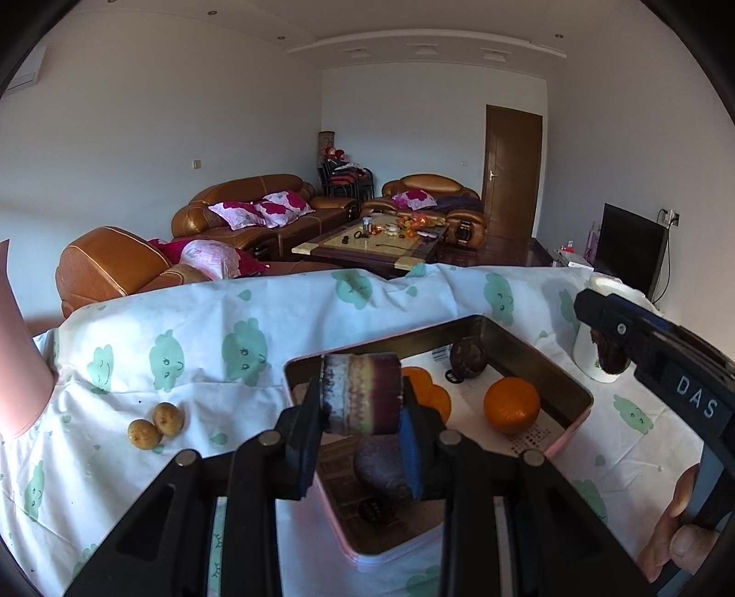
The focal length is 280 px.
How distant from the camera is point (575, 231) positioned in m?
2.392

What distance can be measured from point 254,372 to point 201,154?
114.27 inches

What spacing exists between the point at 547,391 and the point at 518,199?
4.445m

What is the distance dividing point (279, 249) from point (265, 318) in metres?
2.088

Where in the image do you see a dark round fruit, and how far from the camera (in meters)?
(467, 357), 0.237 meters

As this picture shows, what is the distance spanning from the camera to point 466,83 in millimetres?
2906

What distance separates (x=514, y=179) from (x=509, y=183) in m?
0.101

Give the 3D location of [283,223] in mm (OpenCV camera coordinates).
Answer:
(-694, -825, 2411)

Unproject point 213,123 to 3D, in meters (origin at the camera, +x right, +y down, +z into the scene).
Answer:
(-1.499, -1.963, 2.103)

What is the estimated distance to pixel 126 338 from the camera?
8.92 inches

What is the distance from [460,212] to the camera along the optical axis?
304.8 cm

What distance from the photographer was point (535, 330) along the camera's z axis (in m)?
0.296

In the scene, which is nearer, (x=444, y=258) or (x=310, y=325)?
(x=310, y=325)

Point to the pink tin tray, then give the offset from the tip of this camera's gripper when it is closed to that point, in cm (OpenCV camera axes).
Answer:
(581, 395), offset (17.3, 2.8, 3.0)

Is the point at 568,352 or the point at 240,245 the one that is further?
the point at 240,245

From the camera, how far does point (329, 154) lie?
12.270 ft

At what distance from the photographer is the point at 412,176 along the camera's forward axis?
3636 millimetres

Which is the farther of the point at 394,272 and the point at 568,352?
the point at 394,272

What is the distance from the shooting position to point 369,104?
3.512 m
